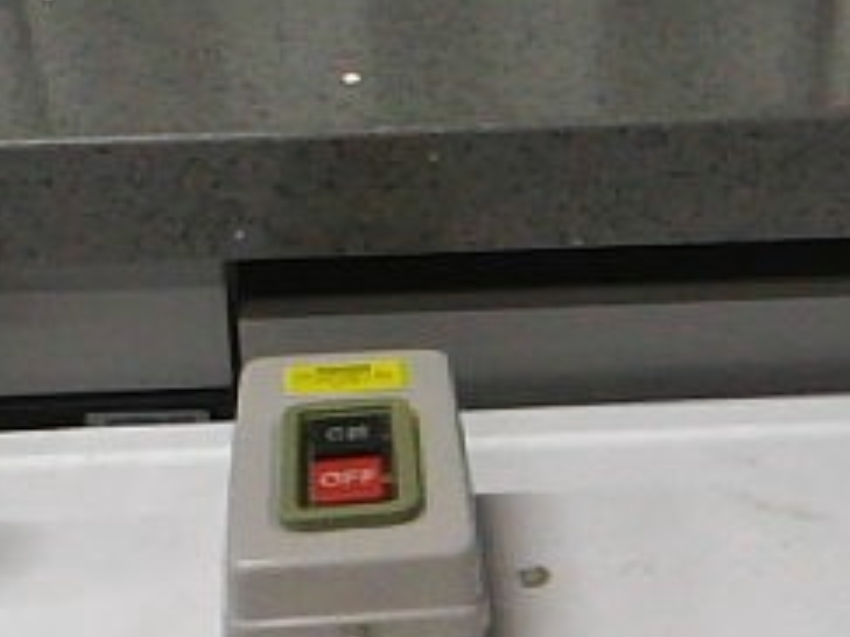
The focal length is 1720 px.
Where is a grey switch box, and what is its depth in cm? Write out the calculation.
Location: (355, 547)
Edge pixels: (230, 551), (478, 534)
Apparent span = √((478 − 230)² + (551 − 534)²) = 249 px
Actual span ≈ 5.5 cm
Distance = focal length × actual span / apparent span = 1720 × 5.5 / 249 = 38.0 cm
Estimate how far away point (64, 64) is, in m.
0.561
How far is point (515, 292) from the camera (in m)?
0.535
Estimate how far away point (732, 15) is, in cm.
59.4
